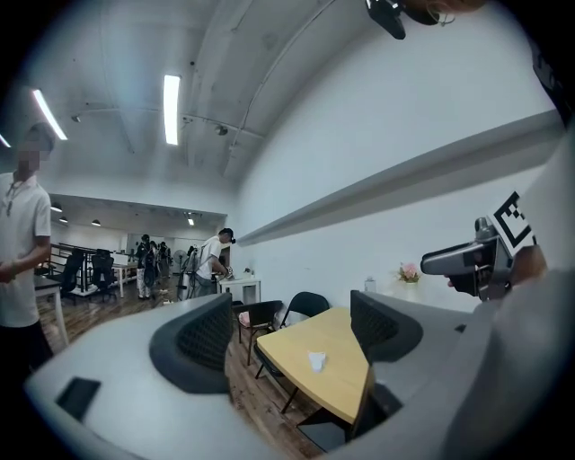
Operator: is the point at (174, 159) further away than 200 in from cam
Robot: nope
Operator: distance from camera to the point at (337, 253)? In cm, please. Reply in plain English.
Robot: The range from the camera to the point at (337, 253) is 93.1 cm.
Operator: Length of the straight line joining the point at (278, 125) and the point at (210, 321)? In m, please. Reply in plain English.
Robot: Going straight from the point at (278, 125) to the point at (210, 321) covers 2.222 m.
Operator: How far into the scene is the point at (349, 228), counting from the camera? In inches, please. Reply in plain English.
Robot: The depth of the point at (349, 228) is 34.5 in.
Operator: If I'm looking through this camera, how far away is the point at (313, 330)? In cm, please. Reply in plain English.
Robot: The z-distance from the camera to the point at (313, 330) is 56.1 cm.
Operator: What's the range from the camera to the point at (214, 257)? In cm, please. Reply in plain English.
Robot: The distance between the lens and the point at (214, 257) is 157.1 cm.
